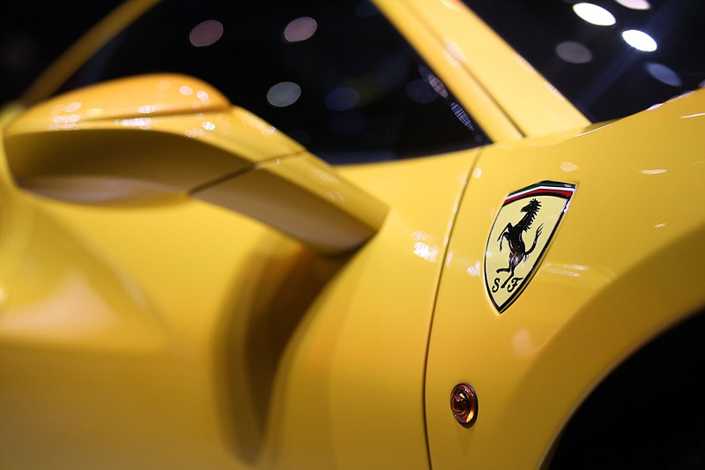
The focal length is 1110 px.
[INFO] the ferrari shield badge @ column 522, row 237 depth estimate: 128 cm
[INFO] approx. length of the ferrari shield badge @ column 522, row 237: 16 cm
